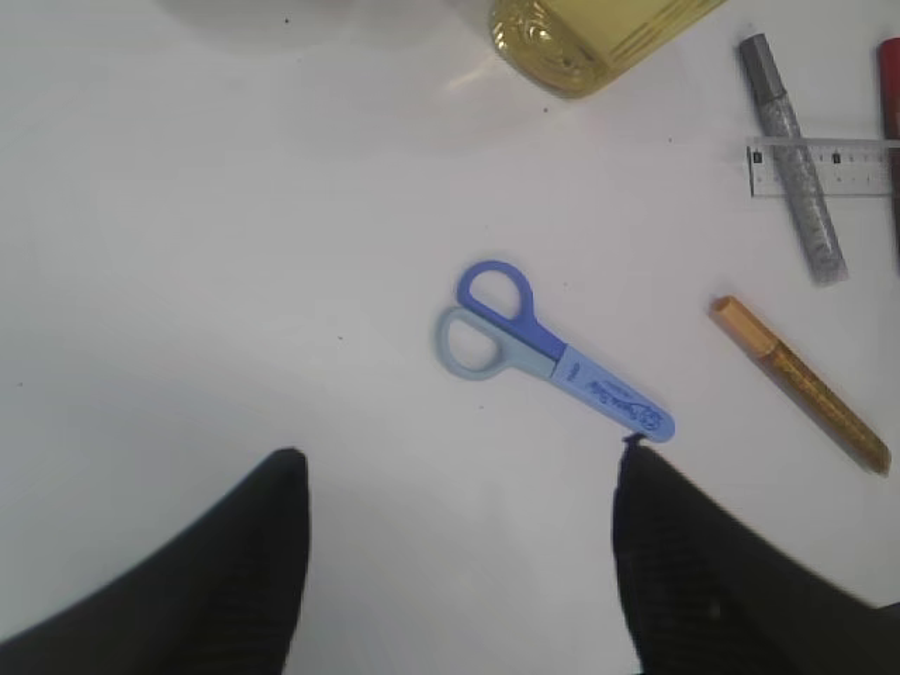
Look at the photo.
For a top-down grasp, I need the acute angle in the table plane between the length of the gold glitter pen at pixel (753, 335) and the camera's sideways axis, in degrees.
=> 39
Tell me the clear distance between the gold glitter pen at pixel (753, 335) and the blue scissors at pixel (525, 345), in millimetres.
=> 51
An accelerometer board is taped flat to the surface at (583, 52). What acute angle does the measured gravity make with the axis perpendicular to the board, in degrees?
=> 85
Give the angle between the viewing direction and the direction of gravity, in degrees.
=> 19
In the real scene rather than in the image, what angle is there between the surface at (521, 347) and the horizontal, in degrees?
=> 6
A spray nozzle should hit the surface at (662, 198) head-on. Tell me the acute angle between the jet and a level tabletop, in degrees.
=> 90
